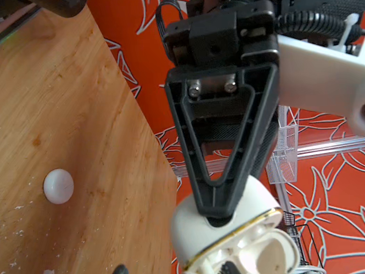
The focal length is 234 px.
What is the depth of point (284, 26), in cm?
14.3
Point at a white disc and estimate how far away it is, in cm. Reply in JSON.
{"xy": [58, 186], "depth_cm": 34.8}
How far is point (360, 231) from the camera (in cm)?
67.8
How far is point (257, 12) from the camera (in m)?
0.124
